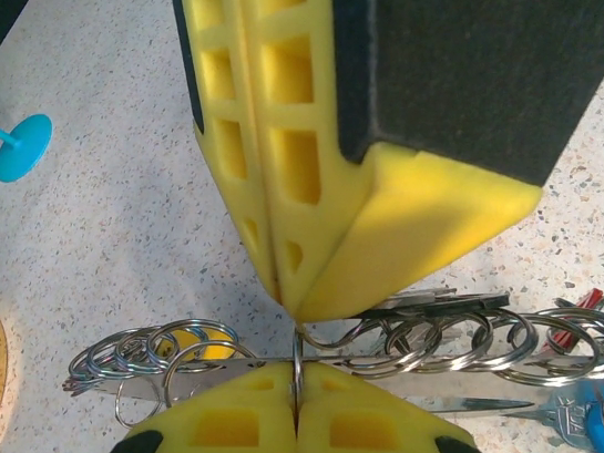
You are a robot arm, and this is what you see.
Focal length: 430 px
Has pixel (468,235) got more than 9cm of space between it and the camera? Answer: No.
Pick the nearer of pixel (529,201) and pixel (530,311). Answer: Pixel (529,201).
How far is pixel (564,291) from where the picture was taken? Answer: 18.2cm.
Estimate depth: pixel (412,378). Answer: 11.5cm.
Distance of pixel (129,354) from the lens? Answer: 12.2cm.
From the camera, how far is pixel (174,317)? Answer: 25.7cm.
